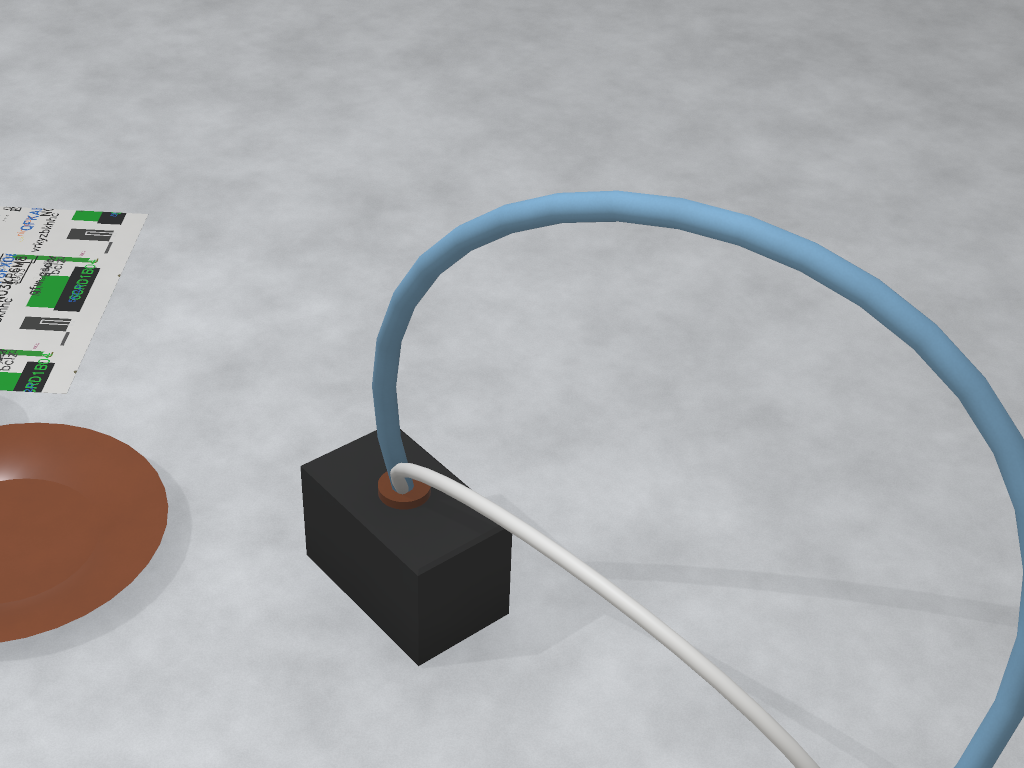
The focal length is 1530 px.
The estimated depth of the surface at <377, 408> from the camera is 0.71 m.
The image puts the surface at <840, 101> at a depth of 1.27 m.
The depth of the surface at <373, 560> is 0.76 m.
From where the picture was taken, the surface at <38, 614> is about 0.77 m away.
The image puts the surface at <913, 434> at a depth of 0.93 m.
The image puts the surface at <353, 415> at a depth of 0.92 m.
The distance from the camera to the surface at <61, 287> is 1.02 m.
